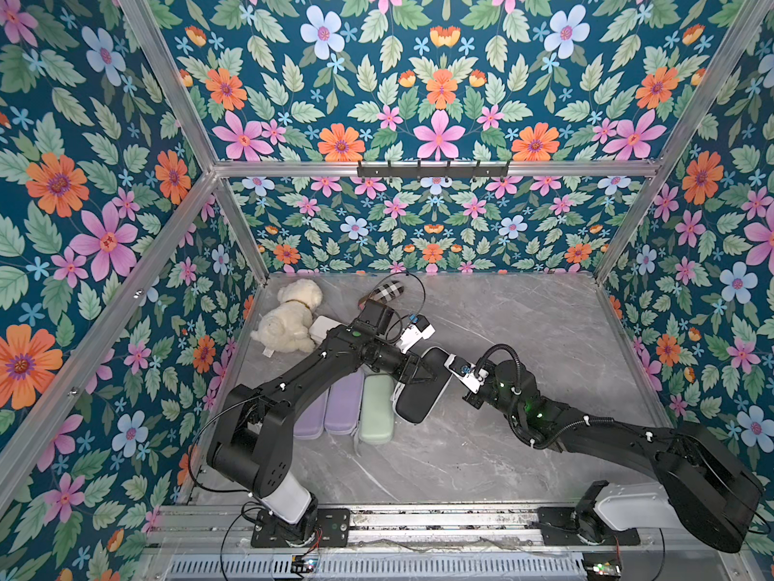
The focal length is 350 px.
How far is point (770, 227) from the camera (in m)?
0.684
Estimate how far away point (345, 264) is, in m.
1.236
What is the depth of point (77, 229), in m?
0.598
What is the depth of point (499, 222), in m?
1.108
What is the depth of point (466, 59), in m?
0.766
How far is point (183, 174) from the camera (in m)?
0.866
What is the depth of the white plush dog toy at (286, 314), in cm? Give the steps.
Endpoints: (281, 350), (292, 278)
Real span ~ 22.2 cm
Apparent span = sqrt((292 - 281)**2 + (350 - 278)**2) = 73 px
Depth = focal length * real span / apparent span = 350 * 22.2 / 73 = 106.4 cm
